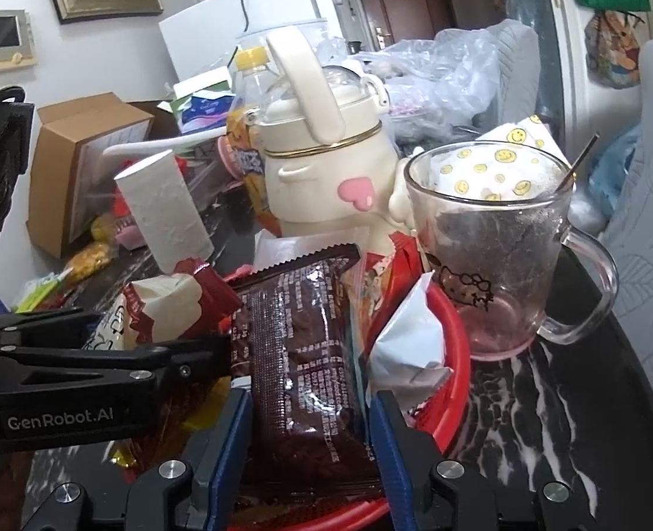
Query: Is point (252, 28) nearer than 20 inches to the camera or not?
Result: no
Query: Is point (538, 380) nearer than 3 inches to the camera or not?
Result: no
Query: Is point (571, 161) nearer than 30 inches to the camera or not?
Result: no
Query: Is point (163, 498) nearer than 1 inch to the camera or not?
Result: no
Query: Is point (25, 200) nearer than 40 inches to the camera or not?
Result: yes
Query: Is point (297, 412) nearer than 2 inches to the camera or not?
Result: no
